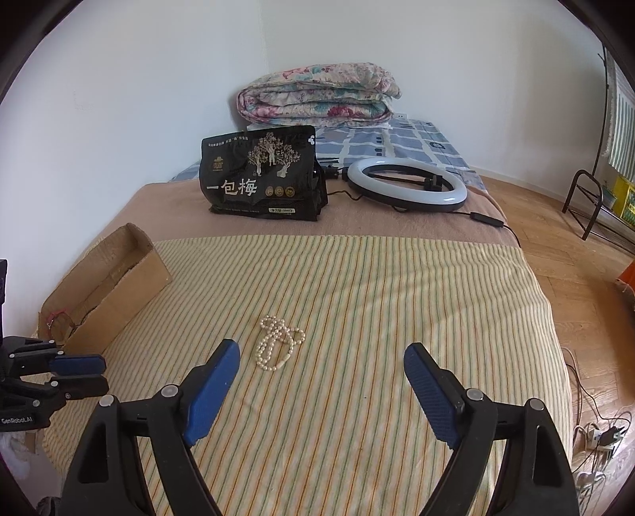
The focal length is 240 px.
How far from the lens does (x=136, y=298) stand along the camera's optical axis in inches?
10.46

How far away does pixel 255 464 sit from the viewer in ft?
0.507

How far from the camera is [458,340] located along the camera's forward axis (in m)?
0.219

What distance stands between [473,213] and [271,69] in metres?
1.532

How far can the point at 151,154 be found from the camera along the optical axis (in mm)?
606

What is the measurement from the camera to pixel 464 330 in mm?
225

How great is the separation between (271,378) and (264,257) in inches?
6.80

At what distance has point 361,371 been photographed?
0.691 ft

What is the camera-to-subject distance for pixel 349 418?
18.1 centimetres

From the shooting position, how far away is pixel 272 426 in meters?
0.182

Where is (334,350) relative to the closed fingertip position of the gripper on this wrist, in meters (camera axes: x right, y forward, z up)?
(0.014, 0.099, -0.035)

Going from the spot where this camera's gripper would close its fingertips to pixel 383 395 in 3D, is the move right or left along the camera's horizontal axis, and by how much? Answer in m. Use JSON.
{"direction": "right", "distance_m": 0.056}

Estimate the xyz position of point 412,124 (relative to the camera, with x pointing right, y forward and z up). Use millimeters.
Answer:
(501, 1067, 819)

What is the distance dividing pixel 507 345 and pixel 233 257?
0.370m

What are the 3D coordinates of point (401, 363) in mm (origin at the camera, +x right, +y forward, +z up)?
(77, 211, -82)

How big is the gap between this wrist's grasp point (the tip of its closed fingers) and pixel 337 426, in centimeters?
10.2

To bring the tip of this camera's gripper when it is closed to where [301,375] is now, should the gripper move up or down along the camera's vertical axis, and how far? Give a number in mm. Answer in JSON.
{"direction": "down", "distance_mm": 55}

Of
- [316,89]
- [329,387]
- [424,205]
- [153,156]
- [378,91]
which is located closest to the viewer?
[329,387]

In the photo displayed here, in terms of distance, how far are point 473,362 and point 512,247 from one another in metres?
0.228

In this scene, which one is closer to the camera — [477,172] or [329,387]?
[329,387]

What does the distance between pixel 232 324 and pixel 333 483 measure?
0.191 meters

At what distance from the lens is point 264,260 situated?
0.325 m

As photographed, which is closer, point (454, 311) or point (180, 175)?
point (454, 311)

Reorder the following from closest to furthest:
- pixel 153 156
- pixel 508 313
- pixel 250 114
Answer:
pixel 508 313 < pixel 153 156 < pixel 250 114

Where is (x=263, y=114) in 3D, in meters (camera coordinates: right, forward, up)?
(-0.259, 0.941, 0.755)

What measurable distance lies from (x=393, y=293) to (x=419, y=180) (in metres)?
0.343

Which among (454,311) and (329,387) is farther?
(454,311)
